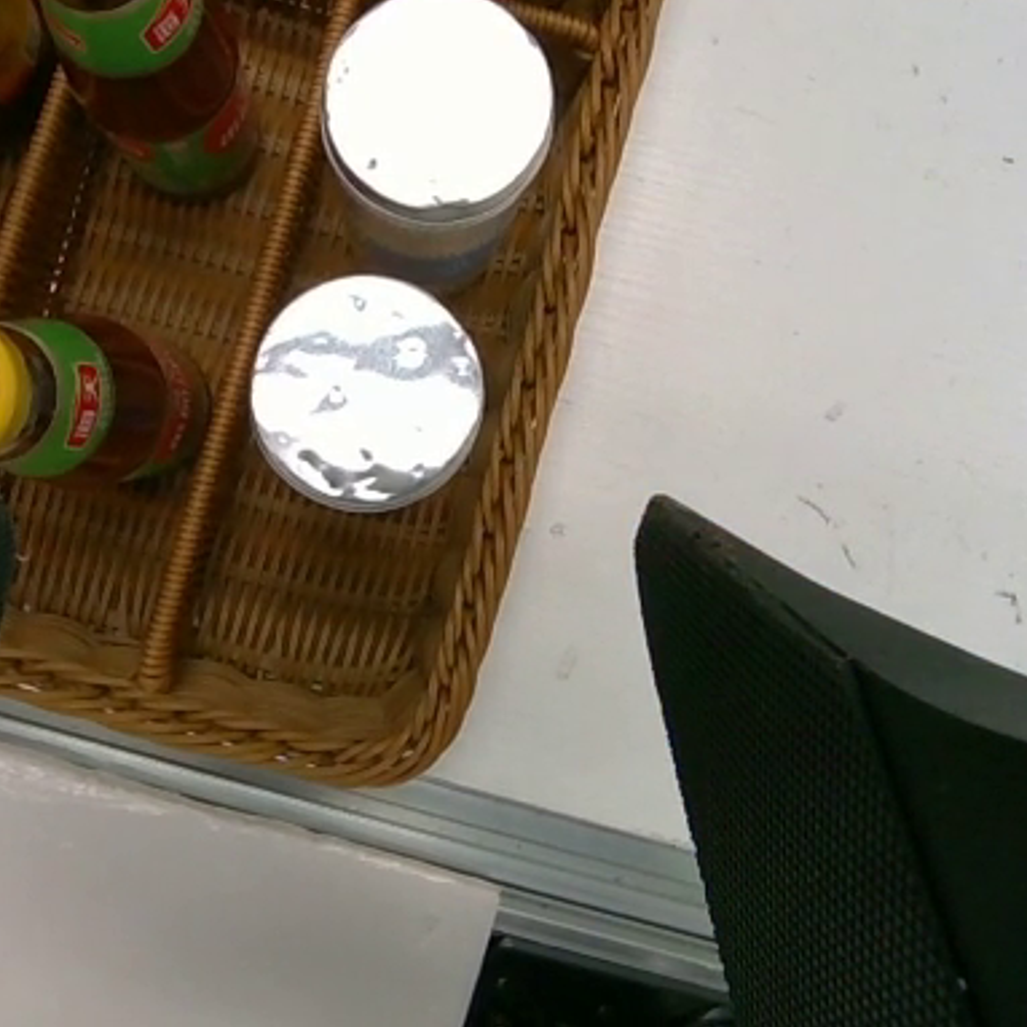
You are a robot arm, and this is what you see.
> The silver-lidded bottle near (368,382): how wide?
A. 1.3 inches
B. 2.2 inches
B. 2.2 inches
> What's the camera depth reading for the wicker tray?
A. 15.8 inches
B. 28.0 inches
A. 15.8 inches
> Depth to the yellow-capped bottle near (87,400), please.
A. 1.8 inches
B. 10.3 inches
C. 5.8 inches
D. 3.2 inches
B. 10.3 inches
